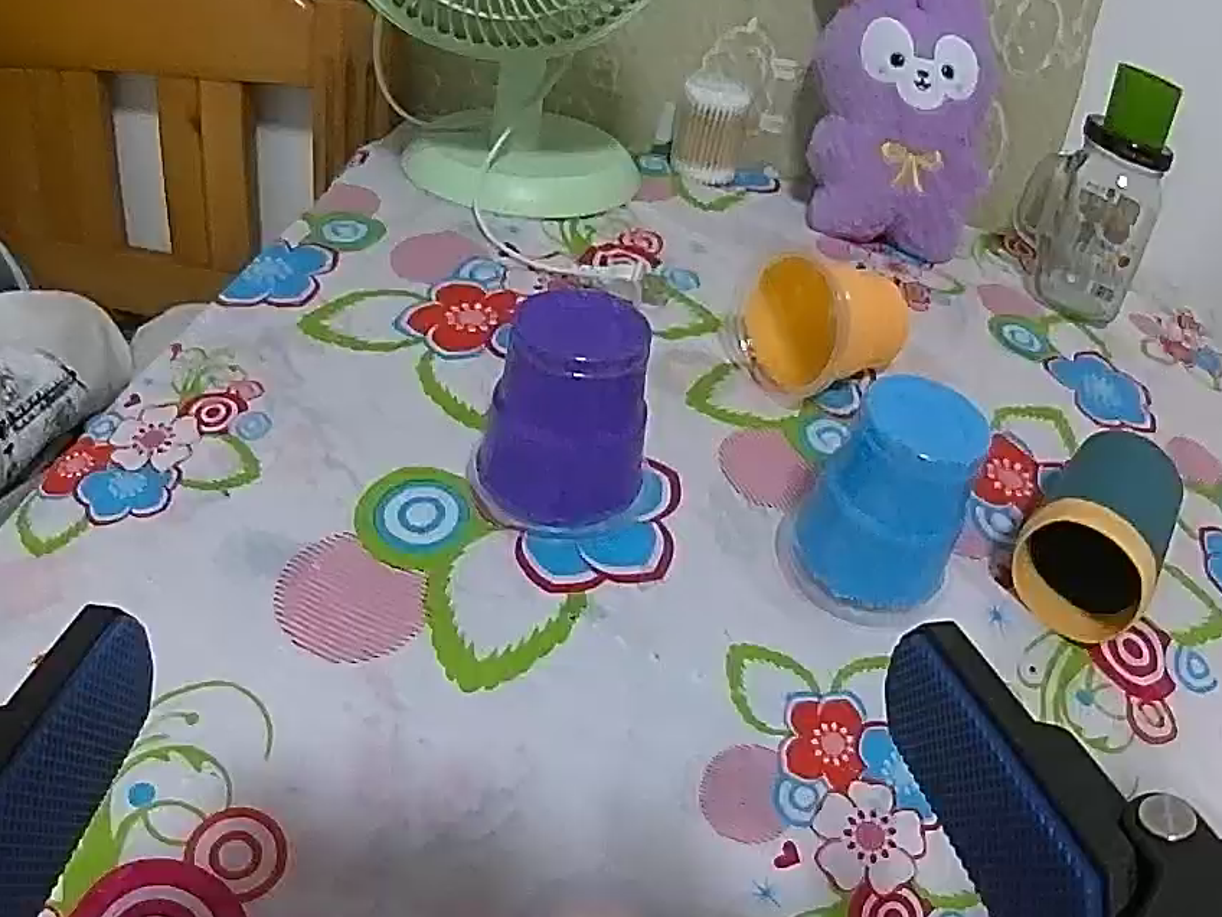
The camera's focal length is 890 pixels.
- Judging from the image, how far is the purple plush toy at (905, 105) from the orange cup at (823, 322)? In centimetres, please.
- roughly 22 cm
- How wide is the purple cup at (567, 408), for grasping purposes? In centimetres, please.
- roughly 6 cm
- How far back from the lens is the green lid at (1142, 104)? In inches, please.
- roughly 19 in
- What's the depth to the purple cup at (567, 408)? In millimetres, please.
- roughly 322 mm
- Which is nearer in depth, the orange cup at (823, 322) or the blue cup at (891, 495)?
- the blue cup
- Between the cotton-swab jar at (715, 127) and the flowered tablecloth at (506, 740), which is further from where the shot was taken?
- the cotton-swab jar
